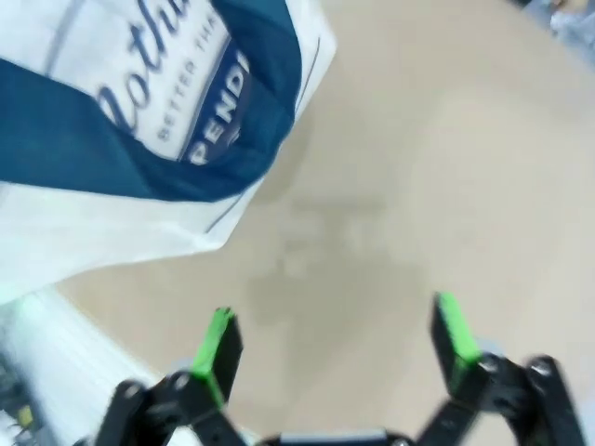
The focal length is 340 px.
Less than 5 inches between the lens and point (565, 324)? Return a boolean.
False

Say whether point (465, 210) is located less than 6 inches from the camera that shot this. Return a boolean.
False

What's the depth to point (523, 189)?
Its depth is about 12.6 inches.

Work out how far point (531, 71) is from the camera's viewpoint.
12.9 inches or so.

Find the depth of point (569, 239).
The camera is 12.4 inches from point (569, 239).

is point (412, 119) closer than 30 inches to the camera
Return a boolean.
True

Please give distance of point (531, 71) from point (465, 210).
About 8.7 inches.

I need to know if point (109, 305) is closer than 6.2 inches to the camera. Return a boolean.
False

